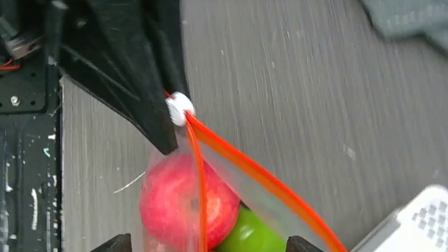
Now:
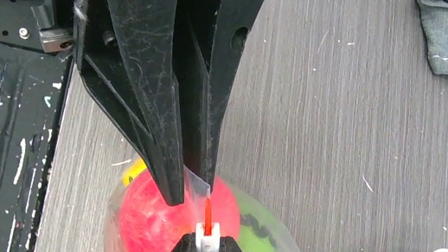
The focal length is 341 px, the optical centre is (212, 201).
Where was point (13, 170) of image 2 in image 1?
[30, 218]
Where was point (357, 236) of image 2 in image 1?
[353, 201]
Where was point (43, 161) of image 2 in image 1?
[54, 204]
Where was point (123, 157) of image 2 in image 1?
[122, 183]
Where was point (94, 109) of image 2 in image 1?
[88, 148]
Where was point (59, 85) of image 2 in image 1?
[53, 136]
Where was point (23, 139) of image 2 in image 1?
[33, 190]
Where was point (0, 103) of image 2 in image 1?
[7, 164]
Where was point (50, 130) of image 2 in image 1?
[54, 176]
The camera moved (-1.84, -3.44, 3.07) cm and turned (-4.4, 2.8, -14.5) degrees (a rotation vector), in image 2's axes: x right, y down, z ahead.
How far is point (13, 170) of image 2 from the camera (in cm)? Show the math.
Match in image 1: (30, 218)
Lens distortion: small
Corrected for the turn = (30, 218) rotated by (4.4, -2.8, 14.5) degrees = (12, 142)
Shift in y = 142 - 170 = -28 px
Pixels from centre = 142 - 201 = -59 px
Depth = (focal length · move down - pixels from centre · move ahead) / shift = (341 · (-3.44) - (-59) · 3.07) / (-28) = (-1173.04 - (-181.13)) / (-28) = -991.91 / (-28) = 35.4 cm
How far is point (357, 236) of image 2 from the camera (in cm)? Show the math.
Match in image 1: (353, 201)
Lens distortion: small
Corrected for the turn = (353, 201) rotated by (4.4, -2.8, 14.5) degrees = (333, 208)
Shift in y = 208 - 236 = -28 px
Pixels from centre = 208 - 201 = 7 px
Depth = (focal length · move down - pixels from centre · move ahead) / shift = (341 · (-3.44) - 7 · 3.07) / (-28) = (-1173.04 - 21.49) / (-28) = -1194.53 / (-28) = 42.7 cm
